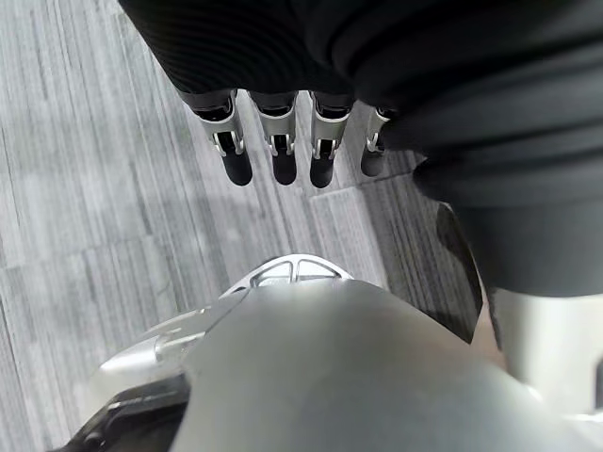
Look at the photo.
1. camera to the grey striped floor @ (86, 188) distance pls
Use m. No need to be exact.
0.51 m.
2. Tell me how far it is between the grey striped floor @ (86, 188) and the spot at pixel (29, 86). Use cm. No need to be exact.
22 cm.
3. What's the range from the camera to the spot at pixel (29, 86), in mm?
510 mm.
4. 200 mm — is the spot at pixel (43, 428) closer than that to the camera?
No.
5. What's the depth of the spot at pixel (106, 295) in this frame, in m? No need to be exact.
0.50 m.
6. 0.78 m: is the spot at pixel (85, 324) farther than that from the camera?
No.
